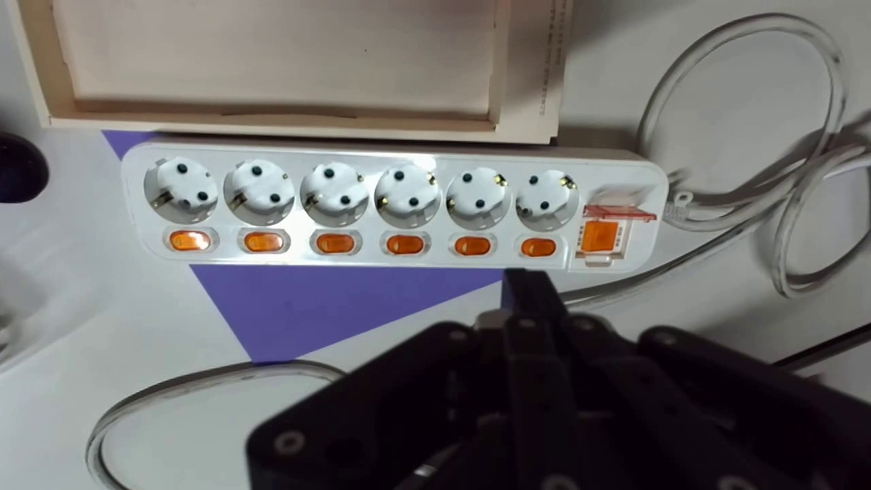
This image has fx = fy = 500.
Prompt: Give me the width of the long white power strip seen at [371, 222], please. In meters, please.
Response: 0.072 m.

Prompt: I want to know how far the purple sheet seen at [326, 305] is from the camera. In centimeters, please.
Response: 36.1 cm.

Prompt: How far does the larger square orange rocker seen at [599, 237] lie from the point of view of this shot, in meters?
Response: 0.317 m.

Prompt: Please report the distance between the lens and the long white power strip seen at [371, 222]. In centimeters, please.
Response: 29.7 cm.

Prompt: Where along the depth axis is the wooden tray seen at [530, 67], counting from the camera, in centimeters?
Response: 28.0 cm.

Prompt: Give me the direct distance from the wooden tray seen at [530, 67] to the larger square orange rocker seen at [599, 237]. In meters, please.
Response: 0.113 m.

